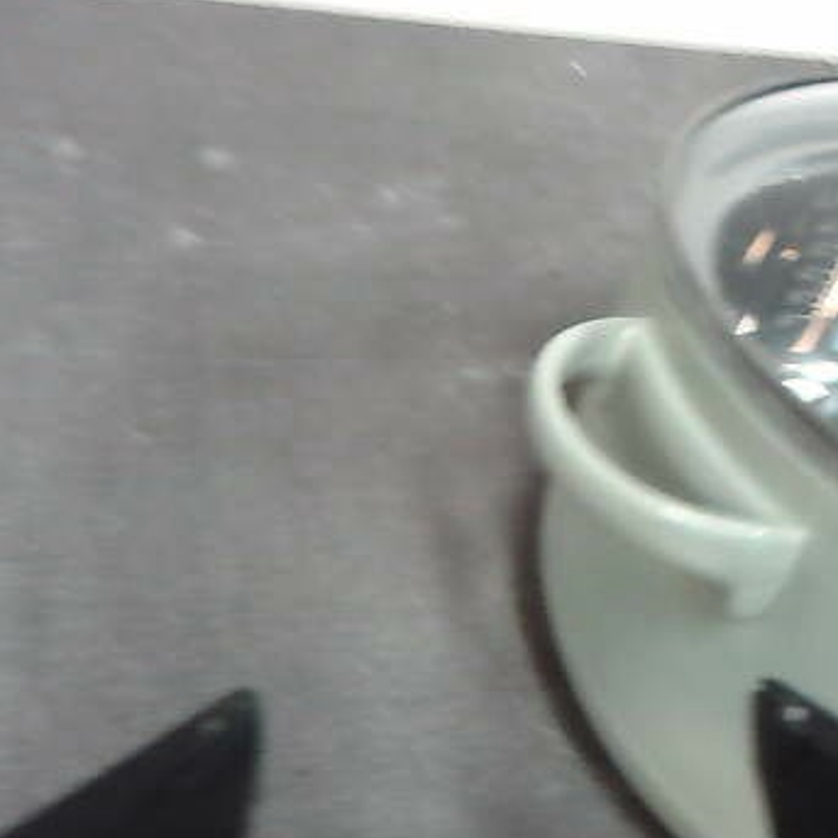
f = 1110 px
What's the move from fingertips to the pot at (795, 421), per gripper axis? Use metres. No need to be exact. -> right by 0.05 metres / up by 0.01 metres / forward by 0.08 metres
